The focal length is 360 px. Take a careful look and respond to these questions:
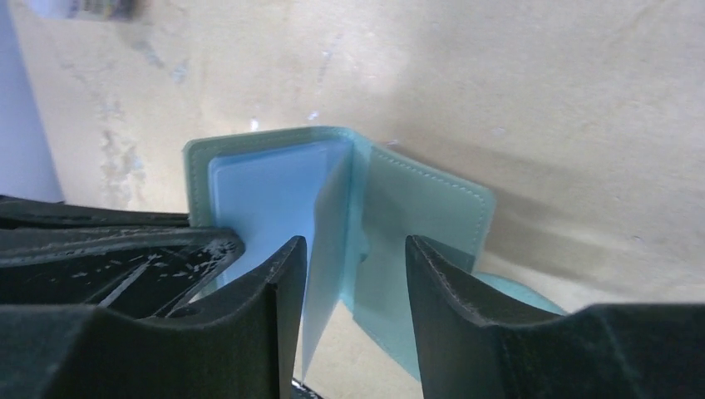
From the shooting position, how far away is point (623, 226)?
0.147m

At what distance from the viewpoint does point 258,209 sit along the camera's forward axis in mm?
154

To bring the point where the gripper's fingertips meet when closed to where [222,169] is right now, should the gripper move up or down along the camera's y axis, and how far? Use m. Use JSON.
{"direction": "up", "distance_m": 0.029}

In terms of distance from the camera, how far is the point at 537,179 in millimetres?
160

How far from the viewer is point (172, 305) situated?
0.452 ft

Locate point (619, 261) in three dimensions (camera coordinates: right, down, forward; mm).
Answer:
(111, 24, 152)

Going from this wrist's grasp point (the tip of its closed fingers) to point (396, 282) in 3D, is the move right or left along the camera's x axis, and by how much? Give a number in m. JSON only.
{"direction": "right", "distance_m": 0.019}

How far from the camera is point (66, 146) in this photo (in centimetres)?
45.0

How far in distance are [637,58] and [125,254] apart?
0.192 metres

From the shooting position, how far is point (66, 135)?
438 millimetres

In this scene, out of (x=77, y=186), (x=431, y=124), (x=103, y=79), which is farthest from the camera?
(x=77, y=186)

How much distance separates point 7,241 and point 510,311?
0.434 feet

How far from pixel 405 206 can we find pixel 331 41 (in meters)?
0.105

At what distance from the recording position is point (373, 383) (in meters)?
0.267

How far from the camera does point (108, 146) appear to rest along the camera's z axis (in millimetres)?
385

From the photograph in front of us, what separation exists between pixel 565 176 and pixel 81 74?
0.449 m

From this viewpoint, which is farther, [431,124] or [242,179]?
[431,124]

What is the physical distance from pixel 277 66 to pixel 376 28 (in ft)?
0.238

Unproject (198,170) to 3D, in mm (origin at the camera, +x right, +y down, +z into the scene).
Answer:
(-60, -13, 134)

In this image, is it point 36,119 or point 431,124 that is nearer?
point 431,124

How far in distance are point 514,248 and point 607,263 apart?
38 millimetres

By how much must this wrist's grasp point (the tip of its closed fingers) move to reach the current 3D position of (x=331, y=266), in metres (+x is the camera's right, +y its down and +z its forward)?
(-0.012, 0.015, 0.028)

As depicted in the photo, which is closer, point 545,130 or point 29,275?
point 29,275

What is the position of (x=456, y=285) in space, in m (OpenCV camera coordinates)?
(0.024, 0.020, 0.091)

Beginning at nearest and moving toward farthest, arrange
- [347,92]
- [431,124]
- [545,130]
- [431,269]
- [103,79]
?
[431,269] → [545,130] → [431,124] → [347,92] → [103,79]

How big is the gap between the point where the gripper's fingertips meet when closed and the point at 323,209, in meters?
0.023

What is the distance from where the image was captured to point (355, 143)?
0.548 feet
